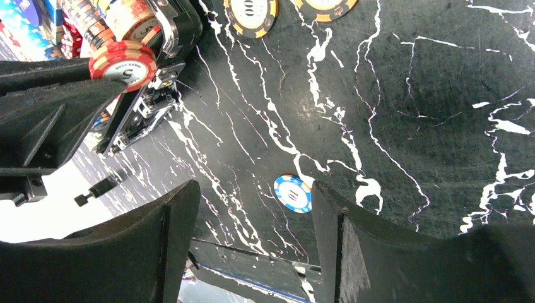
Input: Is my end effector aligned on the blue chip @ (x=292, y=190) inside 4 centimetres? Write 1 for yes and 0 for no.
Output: 0
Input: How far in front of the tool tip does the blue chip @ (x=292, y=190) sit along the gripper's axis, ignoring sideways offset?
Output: The blue chip @ (x=292, y=190) is 4.6 centimetres ahead.
